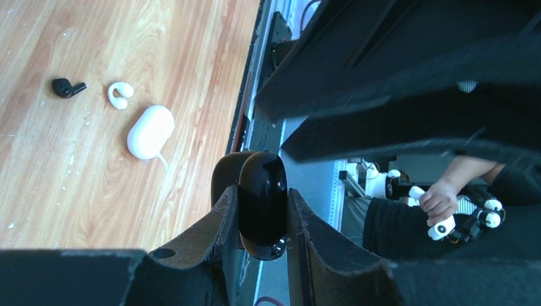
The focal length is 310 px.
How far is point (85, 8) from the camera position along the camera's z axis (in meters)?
0.29

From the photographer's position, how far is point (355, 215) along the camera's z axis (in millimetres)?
1071

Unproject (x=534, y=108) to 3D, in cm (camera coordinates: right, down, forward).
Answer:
(10.5, -1.8, 12.2)

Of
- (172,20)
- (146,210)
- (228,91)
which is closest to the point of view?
(146,210)

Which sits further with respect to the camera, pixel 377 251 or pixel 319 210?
pixel 377 251

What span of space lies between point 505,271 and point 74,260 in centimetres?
4.9

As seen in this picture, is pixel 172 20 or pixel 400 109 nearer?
pixel 400 109

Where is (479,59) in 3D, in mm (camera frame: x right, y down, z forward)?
(59, -27, 87)

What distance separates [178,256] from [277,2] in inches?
25.99

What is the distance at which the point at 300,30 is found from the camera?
72.7cm

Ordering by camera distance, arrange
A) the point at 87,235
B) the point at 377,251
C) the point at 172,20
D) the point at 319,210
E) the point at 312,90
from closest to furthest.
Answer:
the point at 312,90 < the point at 87,235 < the point at 172,20 < the point at 319,210 < the point at 377,251

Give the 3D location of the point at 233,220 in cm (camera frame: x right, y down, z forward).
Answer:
(-1.3, 2.4, 10.8)

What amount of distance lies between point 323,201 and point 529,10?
0.78 metres

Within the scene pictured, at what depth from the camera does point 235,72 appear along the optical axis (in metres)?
0.51

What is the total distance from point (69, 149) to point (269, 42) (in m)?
0.42

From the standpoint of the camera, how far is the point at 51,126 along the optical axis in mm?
266

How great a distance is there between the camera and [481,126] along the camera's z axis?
5.19 inches

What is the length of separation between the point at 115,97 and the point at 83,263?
0.32m

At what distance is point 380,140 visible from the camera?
0.14 m

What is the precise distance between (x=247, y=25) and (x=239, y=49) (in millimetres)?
57

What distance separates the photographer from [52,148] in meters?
0.27

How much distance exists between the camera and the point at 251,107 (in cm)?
54.8

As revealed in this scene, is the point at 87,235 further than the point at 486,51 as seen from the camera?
Yes
